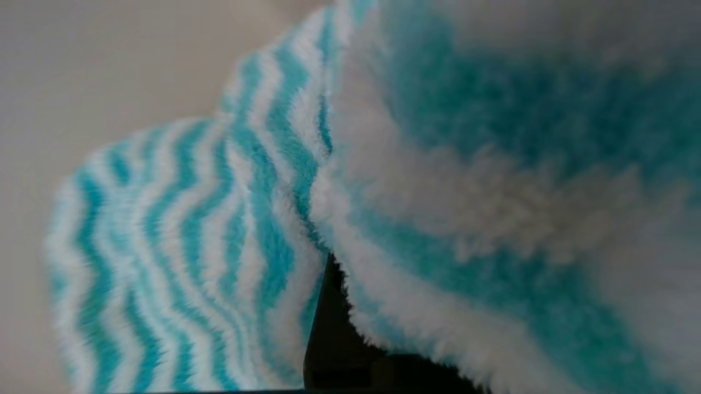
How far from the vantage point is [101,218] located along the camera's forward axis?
0.493ft

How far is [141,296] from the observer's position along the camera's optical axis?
5.74 inches

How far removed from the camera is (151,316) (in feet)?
0.477

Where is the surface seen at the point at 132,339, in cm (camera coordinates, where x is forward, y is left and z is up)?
(14.5, 9.1, -5.8)

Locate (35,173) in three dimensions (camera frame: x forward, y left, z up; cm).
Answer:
(17.8, 16.2, 1.2)

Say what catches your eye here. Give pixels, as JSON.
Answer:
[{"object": "towel", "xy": [180, 247]}]

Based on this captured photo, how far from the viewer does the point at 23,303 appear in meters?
0.159

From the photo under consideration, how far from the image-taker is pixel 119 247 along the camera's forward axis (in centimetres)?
14.8

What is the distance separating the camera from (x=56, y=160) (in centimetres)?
18.3

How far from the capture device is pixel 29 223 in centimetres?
17.0

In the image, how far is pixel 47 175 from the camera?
180 mm
